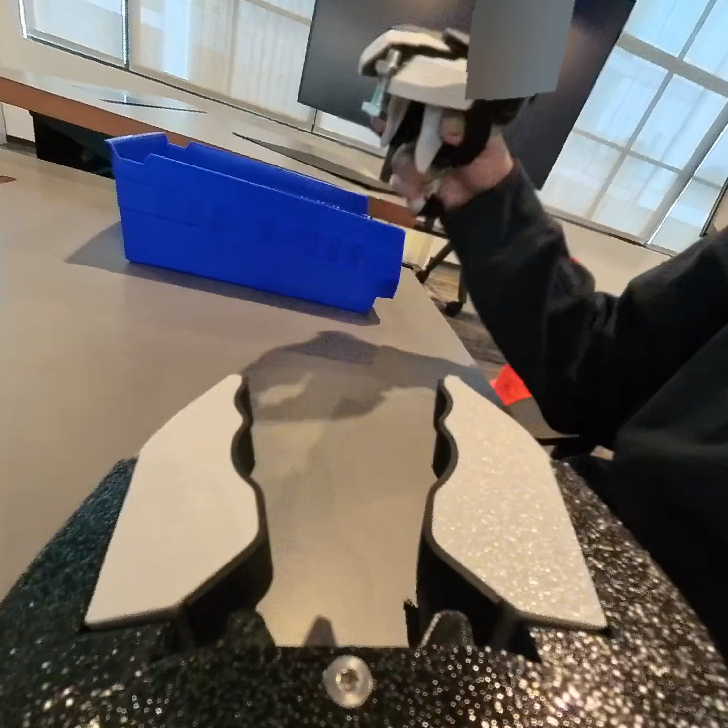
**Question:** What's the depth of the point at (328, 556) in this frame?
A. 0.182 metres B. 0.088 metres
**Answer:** A

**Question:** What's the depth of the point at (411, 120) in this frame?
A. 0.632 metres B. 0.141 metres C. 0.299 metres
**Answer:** C

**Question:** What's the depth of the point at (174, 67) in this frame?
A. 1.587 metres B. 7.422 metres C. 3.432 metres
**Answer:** C

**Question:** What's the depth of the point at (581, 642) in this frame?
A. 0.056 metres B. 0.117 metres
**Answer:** A

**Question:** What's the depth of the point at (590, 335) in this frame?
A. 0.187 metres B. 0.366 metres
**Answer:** B

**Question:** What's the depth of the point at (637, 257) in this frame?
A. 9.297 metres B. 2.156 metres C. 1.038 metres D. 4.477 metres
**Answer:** D

